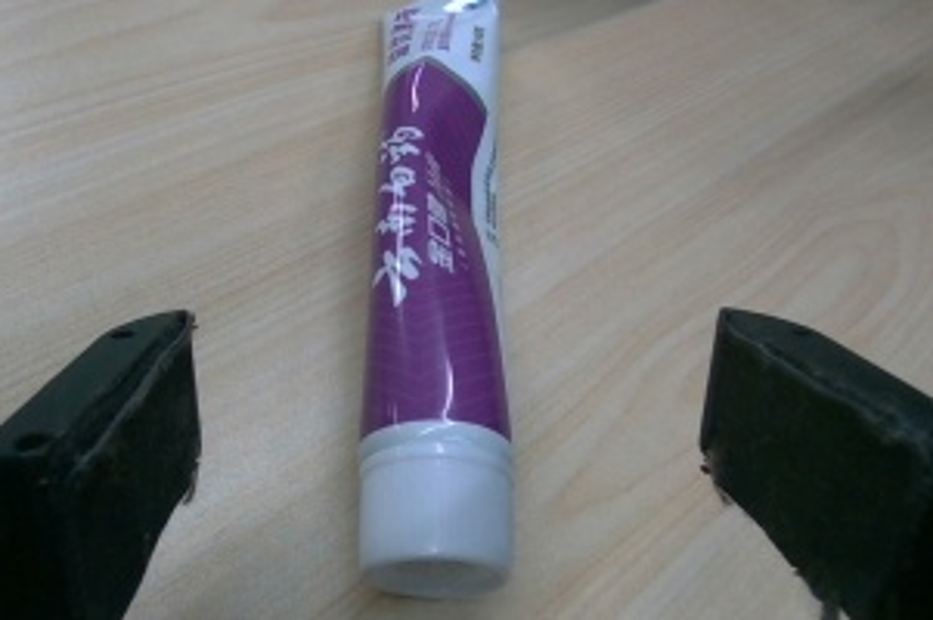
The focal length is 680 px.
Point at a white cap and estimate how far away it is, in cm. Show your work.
Location: (435, 463)
Edge pixels: (437, 423), (437, 596)
Apparent size = 596 - 423 = 173 px
Actual size: about 3.1 cm
Distance = focal length * actual size / apparent size = 680 * 3.1 / 173 = 12.2 cm
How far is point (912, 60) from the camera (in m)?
0.317
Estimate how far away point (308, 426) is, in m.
0.143
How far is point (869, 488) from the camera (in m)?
0.066
